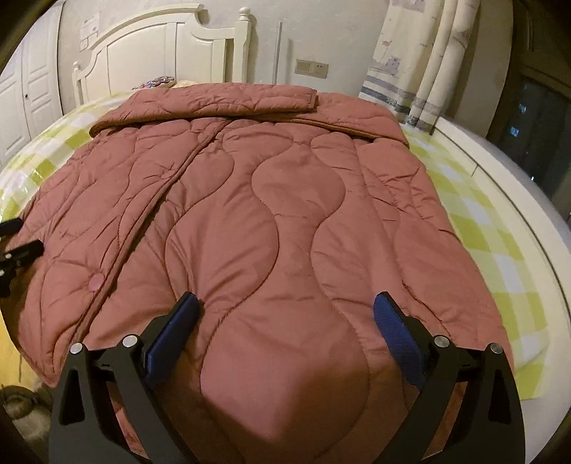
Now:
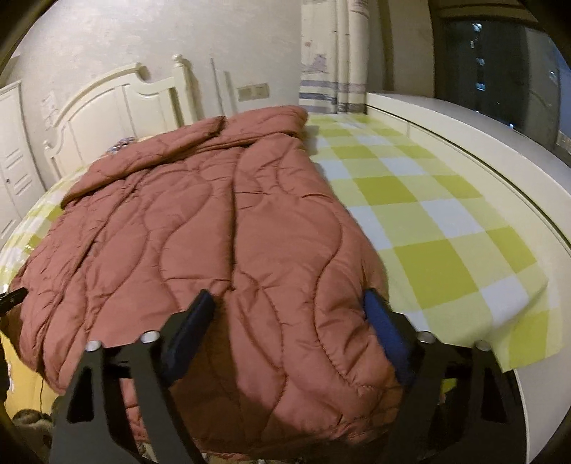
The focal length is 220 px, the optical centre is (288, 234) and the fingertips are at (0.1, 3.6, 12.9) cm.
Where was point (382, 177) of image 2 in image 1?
[467, 219]
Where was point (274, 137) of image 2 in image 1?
[399, 147]
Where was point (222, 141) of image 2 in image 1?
[328, 120]
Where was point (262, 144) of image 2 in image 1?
[385, 148]
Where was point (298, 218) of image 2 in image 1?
[448, 255]
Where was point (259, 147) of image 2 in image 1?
[382, 150]
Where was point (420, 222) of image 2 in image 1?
[495, 274]
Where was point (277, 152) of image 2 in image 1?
[409, 167]
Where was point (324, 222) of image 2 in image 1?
[468, 266]
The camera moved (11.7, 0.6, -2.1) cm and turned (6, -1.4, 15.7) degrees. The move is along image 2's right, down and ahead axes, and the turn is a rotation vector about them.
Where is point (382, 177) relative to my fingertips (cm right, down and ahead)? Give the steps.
Same point in image 1: (467, 219)
Lens distortion: too large to triangulate
Depth ≈ 23.3 cm
Right of the camera ≈ 10.9 cm
Down from the camera ≈ -6.6 cm
From the fingertips = (right, down, depth) - fingertips = (10.9, -6.6, 23.3) - (0.1, 3.6, 12.9) = (10.8, -10.2, 10.4) cm
Between the fingers? no
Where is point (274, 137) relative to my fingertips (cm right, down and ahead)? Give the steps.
Same point in image 1: (399, 147)
Lens distortion: too large to triangulate
Depth ≈ 24.8 cm
Right of the camera ≈ -1.6 cm
Down from the camera ≈ -11.7 cm
From the fingertips = (right, down, depth) - fingertips = (-1.6, -11.7, 24.8) - (0.1, 3.6, 12.9) = (-1.7, -15.3, 11.9) cm
Between the fingers? no
